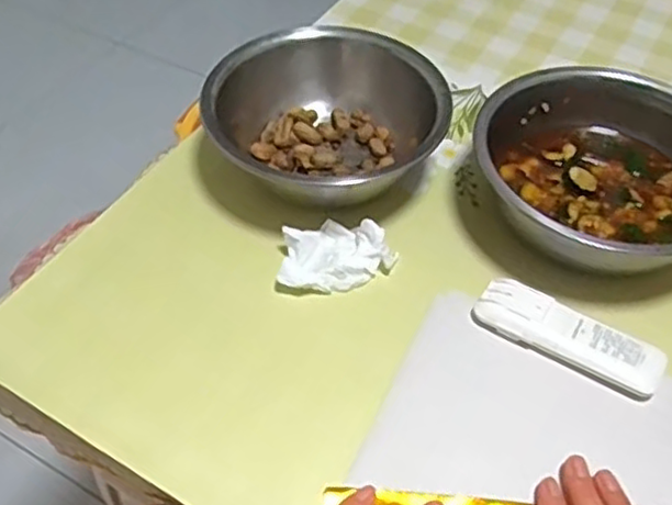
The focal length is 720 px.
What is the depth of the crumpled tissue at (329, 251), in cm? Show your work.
Endpoints: (283, 257), (398, 255)
True size: about 8.5 cm
Size in the image = sqrt((398 - 283)^2 + (257 - 255)^2) = 115 px
Distance from the camera = focal length * true size / size in the image = 720 * 8.5 / 115 = 53.2 cm
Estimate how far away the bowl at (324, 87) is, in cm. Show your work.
Endpoints: (200, 114), (452, 114)
True size: about 20.7 cm
Size in the image = 452 - 200 = 252 px
Distance from the camera = focal length * true size / size in the image = 720 * 20.7 / 252 = 59.1 cm
